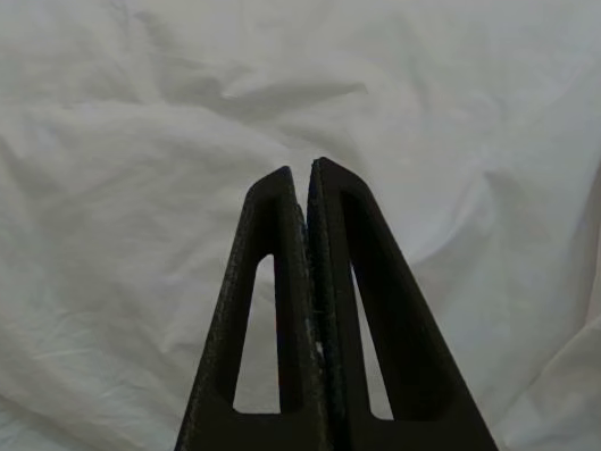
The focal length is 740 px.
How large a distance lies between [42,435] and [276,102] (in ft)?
1.055

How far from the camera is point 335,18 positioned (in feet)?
1.702

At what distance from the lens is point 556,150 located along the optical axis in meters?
0.485

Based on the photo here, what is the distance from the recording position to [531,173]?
1.595ft

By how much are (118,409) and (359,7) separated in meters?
0.341

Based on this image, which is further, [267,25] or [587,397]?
[267,25]

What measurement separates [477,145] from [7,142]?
0.316 meters

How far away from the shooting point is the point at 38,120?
0.495 meters

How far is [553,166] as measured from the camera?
19.03 inches

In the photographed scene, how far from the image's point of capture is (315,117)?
50.7 cm

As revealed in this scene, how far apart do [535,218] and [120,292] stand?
28.4cm

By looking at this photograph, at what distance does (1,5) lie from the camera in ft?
1.658

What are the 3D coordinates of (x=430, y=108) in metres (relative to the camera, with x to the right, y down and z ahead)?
(0.085, -0.078, 0.503)

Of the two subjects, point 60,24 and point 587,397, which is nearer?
point 587,397

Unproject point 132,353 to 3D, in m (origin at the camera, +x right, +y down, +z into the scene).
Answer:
(-0.124, 0.094, 0.536)

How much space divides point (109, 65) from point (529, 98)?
282 mm

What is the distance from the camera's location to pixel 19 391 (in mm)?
540

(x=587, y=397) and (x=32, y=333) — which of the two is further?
(x=32, y=333)

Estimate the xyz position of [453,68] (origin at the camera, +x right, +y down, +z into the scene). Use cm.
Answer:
(10.2, -10.5, 50.8)

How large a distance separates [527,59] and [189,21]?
0.230 metres

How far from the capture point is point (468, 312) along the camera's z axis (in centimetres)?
49.1
